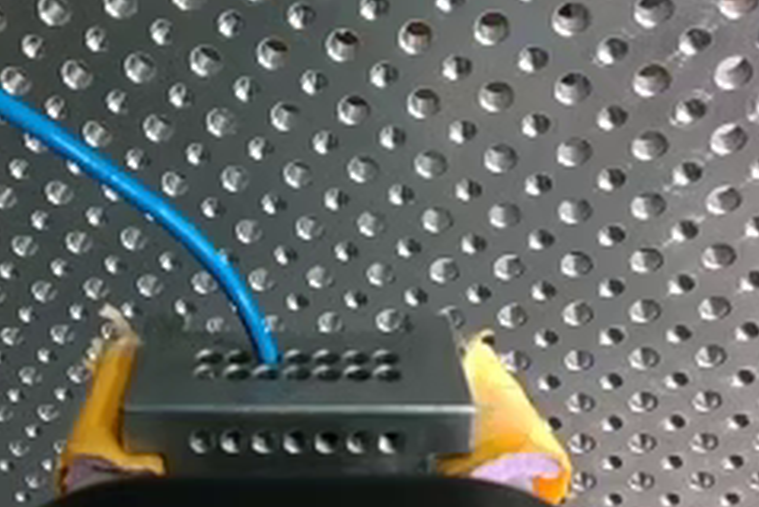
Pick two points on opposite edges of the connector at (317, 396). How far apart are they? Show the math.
True size ~ 4.1 cm
Edge pixels: (125, 396), (467, 396)
Size in the image = 467 - 125 = 342 px
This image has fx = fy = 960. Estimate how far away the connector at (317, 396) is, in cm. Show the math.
Depth = focal length * true size / size in the image = 960 * 4.1 / 342 = 11.5 cm
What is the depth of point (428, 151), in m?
0.283
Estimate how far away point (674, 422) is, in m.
0.334
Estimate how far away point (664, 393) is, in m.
0.323
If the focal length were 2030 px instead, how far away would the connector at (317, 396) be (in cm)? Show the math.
Depth = focal length * true size / size in the image = 2030 * 4.1 / 342 = 24.3 cm
